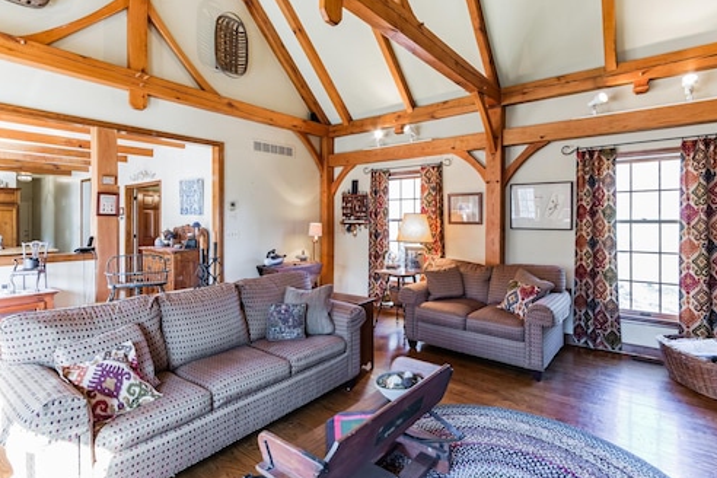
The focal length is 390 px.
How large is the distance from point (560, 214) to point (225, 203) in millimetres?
4259

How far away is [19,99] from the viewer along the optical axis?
3572 millimetres

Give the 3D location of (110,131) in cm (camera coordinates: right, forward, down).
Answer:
(-265, 416, -116)

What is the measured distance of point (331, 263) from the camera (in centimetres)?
675

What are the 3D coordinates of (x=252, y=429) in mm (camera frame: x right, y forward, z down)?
(-678, 2617, 1220)

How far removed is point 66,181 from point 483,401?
34.1ft

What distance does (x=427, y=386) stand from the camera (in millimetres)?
1972

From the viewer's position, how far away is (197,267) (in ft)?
18.0

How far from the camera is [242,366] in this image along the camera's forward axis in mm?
2644

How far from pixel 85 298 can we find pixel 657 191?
6.34 meters

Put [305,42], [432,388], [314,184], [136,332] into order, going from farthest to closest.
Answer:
1. [314,184]
2. [305,42]
3. [136,332]
4. [432,388]

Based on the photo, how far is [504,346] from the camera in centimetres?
366

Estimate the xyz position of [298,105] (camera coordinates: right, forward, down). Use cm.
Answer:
(-97, 618, -218)

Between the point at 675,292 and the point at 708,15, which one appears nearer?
the point at 708,15

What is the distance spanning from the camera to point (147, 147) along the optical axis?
23.1ft

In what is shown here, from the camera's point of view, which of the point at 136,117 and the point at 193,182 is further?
the point at 193,182

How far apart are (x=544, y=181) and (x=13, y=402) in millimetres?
4850

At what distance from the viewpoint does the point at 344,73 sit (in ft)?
18.3

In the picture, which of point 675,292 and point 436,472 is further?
point 675,292

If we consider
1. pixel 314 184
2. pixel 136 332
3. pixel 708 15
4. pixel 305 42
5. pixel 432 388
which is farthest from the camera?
pixel 314 184

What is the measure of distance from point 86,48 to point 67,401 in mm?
3623

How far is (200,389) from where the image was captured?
237 centimetres

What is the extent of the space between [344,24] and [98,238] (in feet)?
12.6
